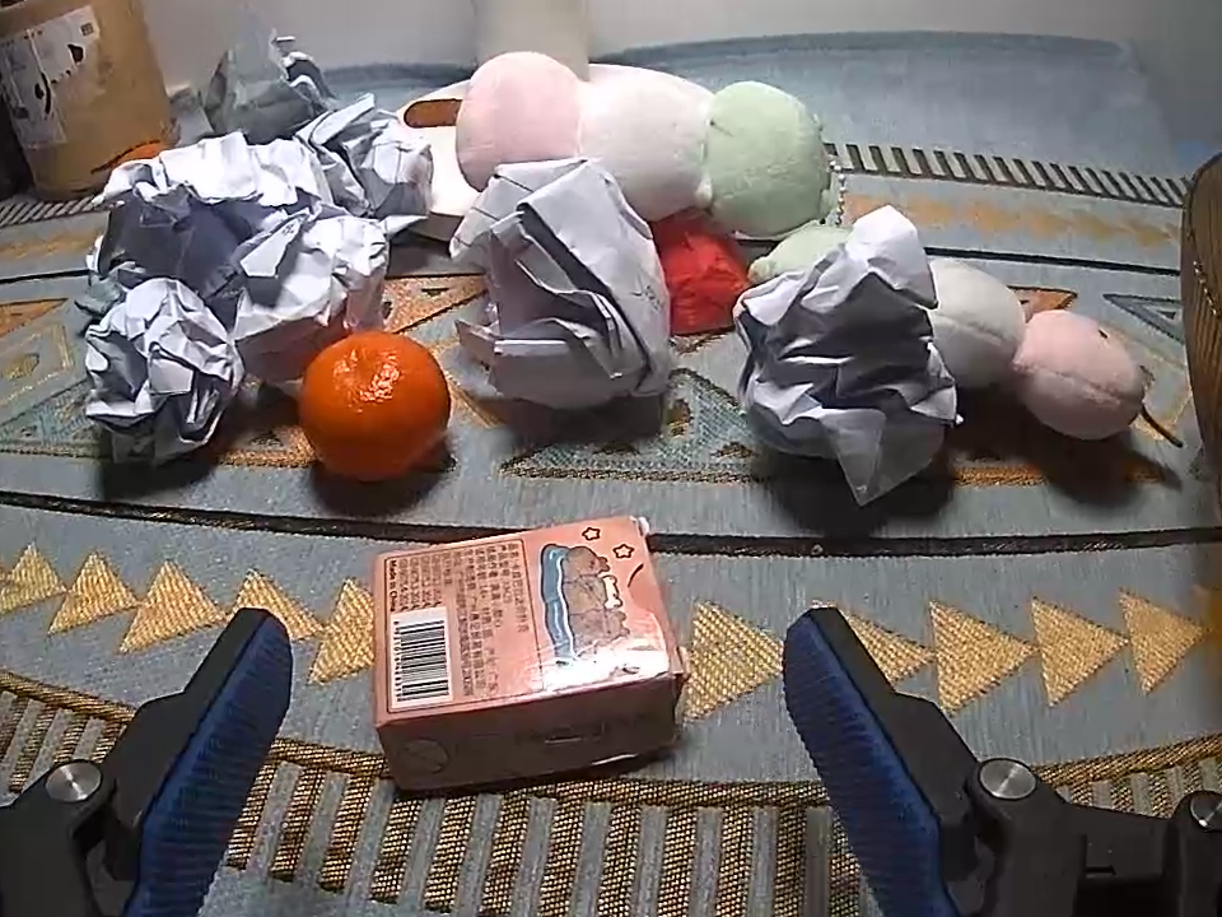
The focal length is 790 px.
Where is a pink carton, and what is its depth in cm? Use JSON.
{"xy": [522, 656], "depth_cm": 13.9}
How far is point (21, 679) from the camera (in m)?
0.16
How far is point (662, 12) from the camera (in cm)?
36.4
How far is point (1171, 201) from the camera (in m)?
0.27
